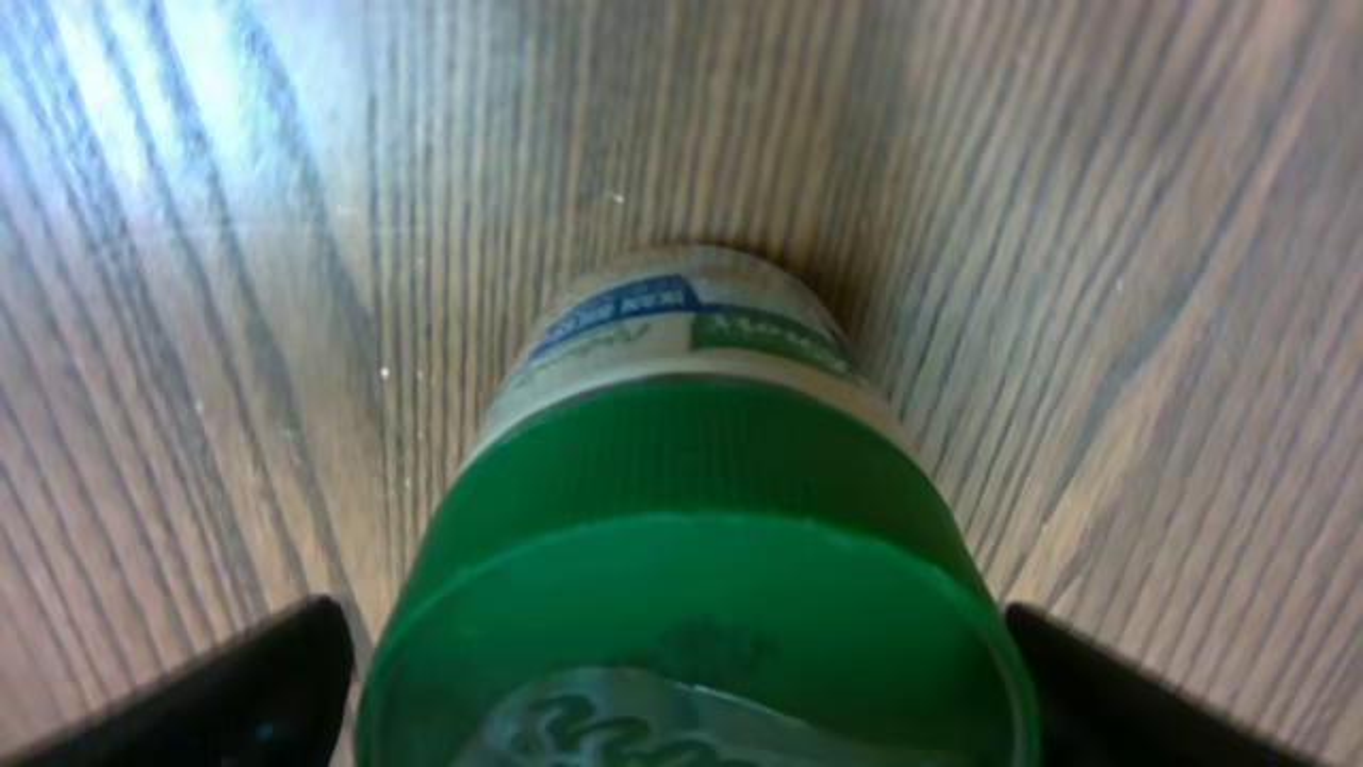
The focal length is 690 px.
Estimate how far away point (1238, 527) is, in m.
0.157
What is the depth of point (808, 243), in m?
0.130
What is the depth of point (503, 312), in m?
0.136
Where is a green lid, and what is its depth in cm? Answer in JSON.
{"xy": [693, 533], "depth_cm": 5.7}
